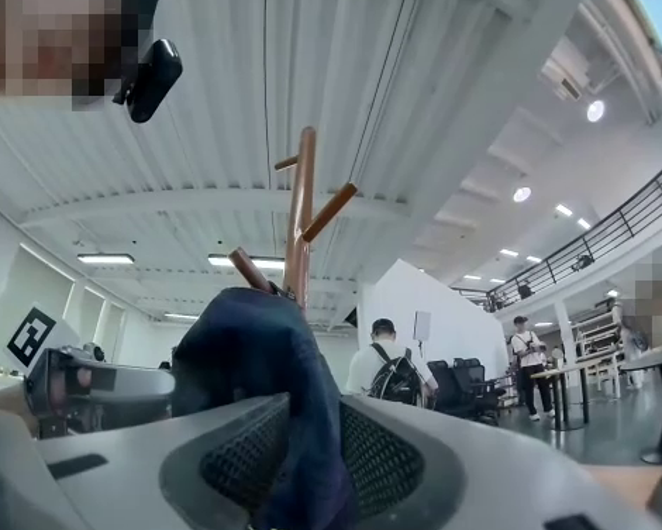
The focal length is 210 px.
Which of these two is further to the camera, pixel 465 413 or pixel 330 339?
pixel 330 339

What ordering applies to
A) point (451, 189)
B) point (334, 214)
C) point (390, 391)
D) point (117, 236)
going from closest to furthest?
point (334, 214) → point (390, 391) → point (451, 189) → point (117, 236)

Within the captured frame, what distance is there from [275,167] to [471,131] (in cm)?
157.2

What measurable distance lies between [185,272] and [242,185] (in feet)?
8.356

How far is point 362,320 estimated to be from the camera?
3130 millimetres

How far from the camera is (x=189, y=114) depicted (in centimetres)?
126.7

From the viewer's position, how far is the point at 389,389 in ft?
3.597

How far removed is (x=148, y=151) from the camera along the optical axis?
142.6 centimetres

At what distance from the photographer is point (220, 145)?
154.8cm

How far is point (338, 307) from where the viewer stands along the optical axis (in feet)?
14.071

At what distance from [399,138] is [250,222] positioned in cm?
176.6

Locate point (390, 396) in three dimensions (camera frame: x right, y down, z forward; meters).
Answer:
(0.364, 0.749, 1.073)

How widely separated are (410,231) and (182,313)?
5053 mm

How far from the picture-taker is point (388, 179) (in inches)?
76.29

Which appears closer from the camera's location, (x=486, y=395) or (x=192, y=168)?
(x=192, y=168)

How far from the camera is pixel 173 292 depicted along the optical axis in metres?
4.009

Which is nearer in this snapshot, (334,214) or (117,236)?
(334,214)

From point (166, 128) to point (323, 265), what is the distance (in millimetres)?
2572

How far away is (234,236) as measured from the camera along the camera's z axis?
2630 millimetres

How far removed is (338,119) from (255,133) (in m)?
0.633

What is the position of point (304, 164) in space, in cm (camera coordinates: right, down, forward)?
(-4.3, -17.7, 36.1)

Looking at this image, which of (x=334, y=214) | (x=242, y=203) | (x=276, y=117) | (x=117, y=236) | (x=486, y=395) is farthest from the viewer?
(x=486, y=395)

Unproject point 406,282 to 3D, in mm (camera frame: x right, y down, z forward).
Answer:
(1391, 301, 3847)
